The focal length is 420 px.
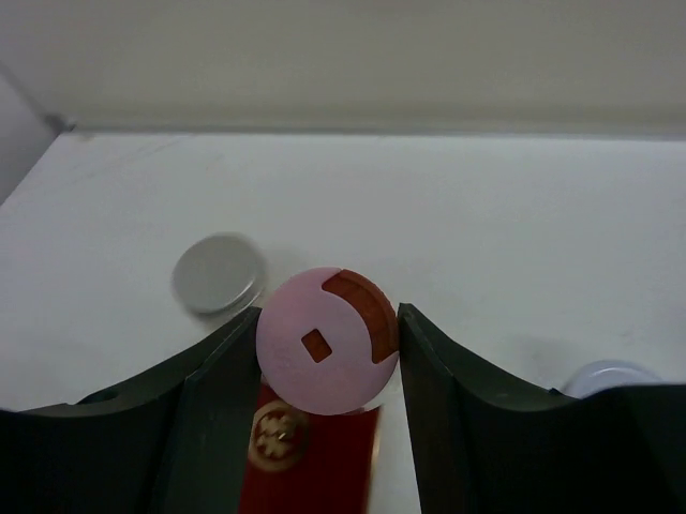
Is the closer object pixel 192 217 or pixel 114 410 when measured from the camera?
pixel 114 410

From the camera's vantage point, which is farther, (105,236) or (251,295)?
(105,236)

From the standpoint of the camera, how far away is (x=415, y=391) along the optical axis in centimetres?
10.2

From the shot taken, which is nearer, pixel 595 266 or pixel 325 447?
pixel 325 447

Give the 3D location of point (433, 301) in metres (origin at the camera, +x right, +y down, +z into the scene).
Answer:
(0.084, 0.038, 0.399)

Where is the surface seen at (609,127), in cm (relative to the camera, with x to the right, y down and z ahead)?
(31.1, -15.6, 49.0)

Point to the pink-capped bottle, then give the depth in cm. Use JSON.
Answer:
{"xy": [327, 356], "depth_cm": 12.7}

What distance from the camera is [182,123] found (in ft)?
2.047

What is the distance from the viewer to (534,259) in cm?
40.6

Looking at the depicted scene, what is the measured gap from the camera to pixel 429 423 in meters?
0.084

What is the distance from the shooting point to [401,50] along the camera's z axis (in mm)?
468

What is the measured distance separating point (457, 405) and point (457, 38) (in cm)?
46.9

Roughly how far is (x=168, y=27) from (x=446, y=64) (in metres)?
0.334

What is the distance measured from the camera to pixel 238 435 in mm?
106

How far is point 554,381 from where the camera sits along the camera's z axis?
0.341m

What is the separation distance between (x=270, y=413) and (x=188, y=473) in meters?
0.303

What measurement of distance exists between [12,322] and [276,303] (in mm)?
483

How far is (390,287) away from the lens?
41.4 cm
